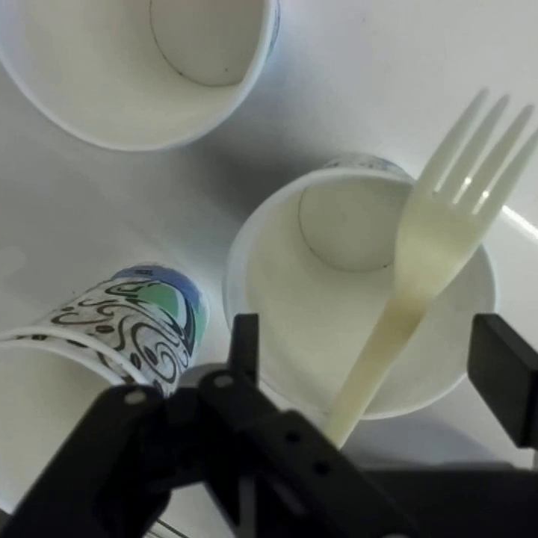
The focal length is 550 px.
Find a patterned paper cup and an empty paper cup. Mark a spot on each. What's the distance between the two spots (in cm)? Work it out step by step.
Patterned paper cup: at (302, 329), depth ≈ 22.1 cm
Empty paper cup: at (100, 83), depth ≈ 19.4 cm
Gap in the image plane ≈ 11.6 cm
Depth gap = 22.1 − 19.4 = 2.7 cm
Distance = √(gap in the image plane² + depth gap²) = √(11.6² + 2.7²) = 11.9 cm
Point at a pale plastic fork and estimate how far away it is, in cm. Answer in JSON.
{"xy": [428, 253], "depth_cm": 15.6}
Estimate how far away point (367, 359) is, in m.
0.169
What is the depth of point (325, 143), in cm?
27.2
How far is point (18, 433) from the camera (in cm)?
23.3
